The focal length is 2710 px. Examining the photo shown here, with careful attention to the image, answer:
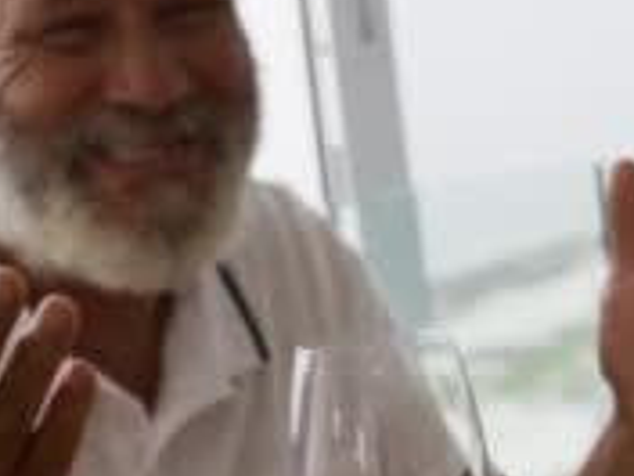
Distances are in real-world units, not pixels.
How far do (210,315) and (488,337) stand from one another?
1.59 metres

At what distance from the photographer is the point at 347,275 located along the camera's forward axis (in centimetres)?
225

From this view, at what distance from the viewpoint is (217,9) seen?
2184mm

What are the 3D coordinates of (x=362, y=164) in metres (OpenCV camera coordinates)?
(0.06, -0.10, 3.64)

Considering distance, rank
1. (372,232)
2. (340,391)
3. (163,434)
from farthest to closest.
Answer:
1. (372,232)
2. (163,434)
3. (340,391)

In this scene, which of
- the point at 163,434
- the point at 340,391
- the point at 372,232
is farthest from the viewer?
the point at 372,232

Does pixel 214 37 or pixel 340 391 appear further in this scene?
pixel 214 37

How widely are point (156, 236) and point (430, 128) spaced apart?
163 centimetres

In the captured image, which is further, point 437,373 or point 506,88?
point 506,88

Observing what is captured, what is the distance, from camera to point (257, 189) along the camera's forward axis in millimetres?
2300

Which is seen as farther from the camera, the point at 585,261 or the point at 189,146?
the point at 585,261

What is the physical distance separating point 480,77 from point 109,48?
1.63 m

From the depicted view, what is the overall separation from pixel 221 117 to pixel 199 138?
1.0 inches

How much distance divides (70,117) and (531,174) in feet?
4.71

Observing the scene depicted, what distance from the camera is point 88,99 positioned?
7.10 ft

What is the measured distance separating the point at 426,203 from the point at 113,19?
4.52 feet

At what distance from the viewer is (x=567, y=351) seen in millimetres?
3738

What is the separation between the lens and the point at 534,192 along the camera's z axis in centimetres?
352

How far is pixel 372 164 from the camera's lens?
365cm

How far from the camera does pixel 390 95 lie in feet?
12.0

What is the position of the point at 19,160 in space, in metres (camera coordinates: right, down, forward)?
(-0.23, -0.06, 2.13)

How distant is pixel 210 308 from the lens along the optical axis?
213 cm

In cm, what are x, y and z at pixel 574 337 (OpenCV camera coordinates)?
(35, 14, 374)
